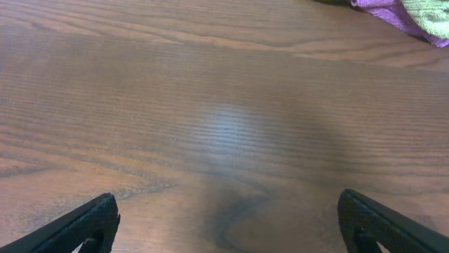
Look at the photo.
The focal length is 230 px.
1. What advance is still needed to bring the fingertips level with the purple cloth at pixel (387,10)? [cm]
approximately 29.6 centimeters
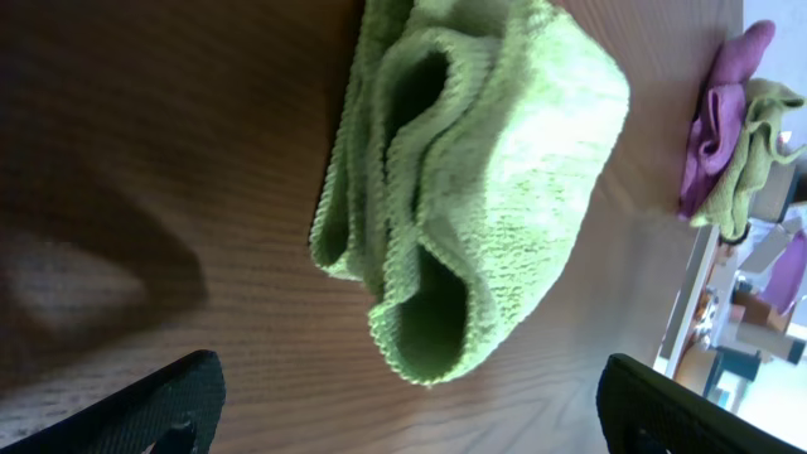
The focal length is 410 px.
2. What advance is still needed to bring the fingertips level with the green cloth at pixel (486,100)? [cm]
approximately 2.5 centimeters
